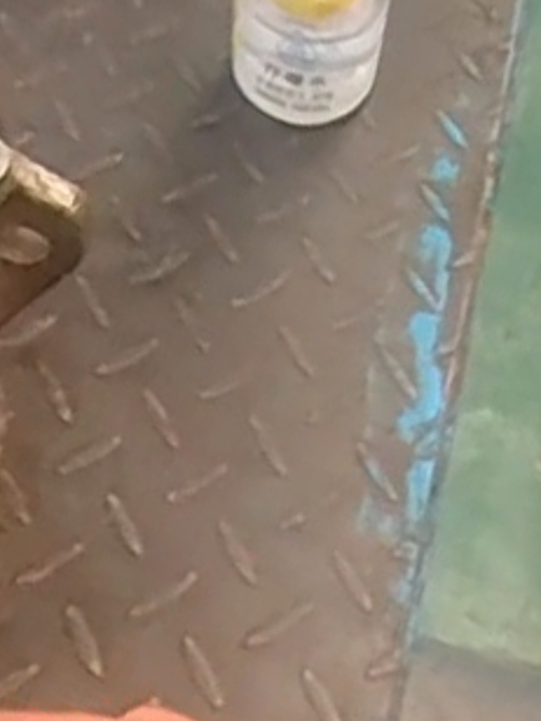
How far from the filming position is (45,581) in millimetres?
426

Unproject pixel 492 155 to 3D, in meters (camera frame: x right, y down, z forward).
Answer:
(0.091, -0.084, 0.533)

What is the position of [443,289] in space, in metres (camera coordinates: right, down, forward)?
(0.066, -0.027, 0.498)

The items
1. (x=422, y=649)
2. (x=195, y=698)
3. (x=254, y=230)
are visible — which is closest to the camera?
(x=195, y=698)

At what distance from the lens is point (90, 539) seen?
1.422 ft

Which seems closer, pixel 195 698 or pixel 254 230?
pixel 195 698

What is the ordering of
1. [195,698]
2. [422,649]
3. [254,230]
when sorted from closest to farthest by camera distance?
[195,698] → [254,230] → [422,649]

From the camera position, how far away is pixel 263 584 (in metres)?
0.429

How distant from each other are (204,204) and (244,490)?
121 millimetres

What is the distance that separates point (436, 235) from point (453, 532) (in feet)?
2.338

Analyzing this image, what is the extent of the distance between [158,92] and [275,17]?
0.076 m

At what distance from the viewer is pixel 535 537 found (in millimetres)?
1191

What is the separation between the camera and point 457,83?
55.2 cm

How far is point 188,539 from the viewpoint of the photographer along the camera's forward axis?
43.7cm

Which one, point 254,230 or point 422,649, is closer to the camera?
point 254,230

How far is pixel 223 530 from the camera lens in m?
0.439

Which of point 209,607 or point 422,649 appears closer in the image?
point 209,607

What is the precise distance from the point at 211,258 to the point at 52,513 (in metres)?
0.116

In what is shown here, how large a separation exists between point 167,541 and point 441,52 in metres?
0.253

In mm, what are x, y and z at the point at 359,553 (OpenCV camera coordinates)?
(29, 63, 436)

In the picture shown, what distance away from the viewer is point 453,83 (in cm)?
55.1

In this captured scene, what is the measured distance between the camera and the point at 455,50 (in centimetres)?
56.1

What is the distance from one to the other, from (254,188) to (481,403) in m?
0.755
